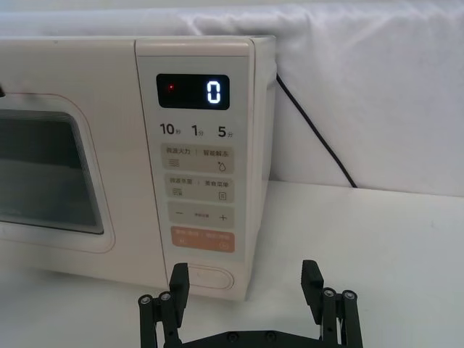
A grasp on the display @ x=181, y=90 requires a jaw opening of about 23 millimetres.
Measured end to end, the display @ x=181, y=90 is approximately 51 millimetres.
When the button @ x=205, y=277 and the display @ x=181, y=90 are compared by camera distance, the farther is the button.
